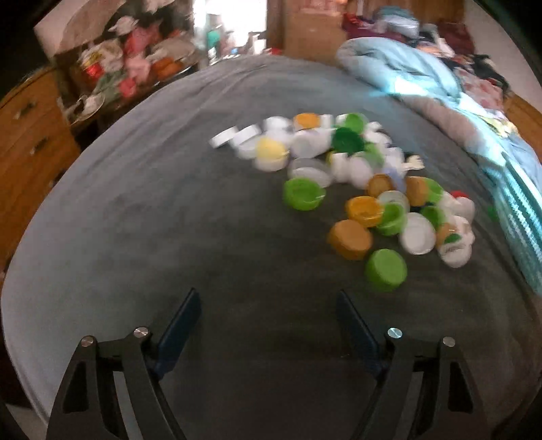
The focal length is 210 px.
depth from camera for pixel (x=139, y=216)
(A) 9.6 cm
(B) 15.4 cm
(B) 15.4 cm

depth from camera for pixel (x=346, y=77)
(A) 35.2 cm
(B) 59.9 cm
(B) 59.9 cm

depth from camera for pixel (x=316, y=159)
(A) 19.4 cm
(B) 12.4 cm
(A) 19.4 cm

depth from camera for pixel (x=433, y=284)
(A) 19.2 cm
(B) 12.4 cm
(B) 12.4 cm

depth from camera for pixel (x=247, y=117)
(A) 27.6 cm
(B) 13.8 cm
(A) 27.6 cm

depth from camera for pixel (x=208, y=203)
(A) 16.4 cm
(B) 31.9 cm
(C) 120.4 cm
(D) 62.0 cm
(A) 16.4 cm

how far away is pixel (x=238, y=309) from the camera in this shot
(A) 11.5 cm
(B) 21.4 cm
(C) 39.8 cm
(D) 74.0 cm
(A) 11.5 cm

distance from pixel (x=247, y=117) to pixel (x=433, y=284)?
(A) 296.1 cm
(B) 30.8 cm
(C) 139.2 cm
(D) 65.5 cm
(B) 30.8 cm

